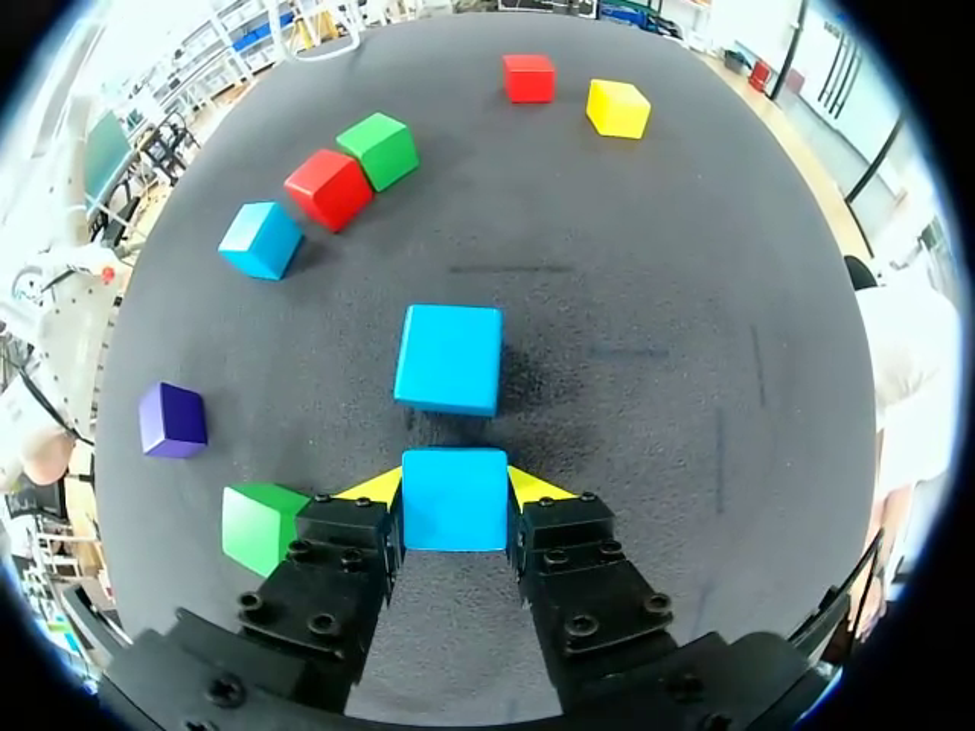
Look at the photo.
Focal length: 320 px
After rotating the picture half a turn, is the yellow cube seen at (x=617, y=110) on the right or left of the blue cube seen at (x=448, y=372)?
left

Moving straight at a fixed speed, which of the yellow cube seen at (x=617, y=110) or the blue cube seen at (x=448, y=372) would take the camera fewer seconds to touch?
the blue cube

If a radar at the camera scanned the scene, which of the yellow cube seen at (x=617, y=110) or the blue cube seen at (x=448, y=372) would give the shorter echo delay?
the blue cube

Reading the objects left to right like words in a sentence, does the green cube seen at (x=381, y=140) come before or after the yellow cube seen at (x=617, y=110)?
before

